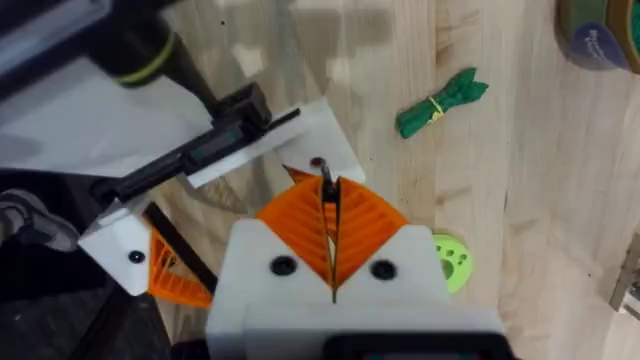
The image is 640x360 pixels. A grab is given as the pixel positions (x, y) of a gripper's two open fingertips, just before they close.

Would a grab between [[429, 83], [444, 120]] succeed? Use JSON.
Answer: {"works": true}

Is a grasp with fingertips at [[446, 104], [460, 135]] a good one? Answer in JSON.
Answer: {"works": false, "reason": "finger_hits_object"}

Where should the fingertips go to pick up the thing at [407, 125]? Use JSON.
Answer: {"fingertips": [[428, 86], [441, 119]]}

